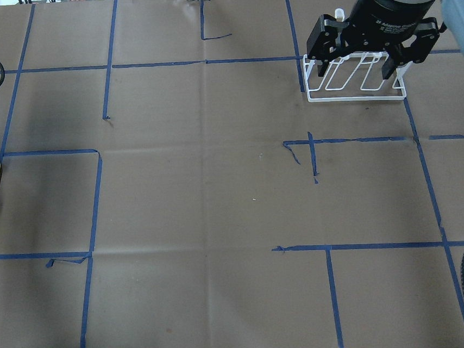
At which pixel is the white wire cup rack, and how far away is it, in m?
(355, 77), 0.935 m
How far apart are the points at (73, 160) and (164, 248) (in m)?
0.307
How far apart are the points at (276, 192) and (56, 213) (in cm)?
48.4
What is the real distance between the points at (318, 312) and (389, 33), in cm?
53.4
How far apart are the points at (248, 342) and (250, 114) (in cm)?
49.0
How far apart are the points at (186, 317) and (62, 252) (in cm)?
29.2
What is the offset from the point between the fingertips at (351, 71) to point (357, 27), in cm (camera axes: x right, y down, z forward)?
-3.9, -2.8, -11.3
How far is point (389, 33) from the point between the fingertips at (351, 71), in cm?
13.5
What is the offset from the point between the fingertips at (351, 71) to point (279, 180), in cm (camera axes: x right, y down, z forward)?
-4.5, 18.2, 28.0
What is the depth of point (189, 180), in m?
0.856
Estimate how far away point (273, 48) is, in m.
0.988
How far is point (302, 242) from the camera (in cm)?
78.1
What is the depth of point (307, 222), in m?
0.799
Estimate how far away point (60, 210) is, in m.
0.837
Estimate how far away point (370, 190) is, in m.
0.822
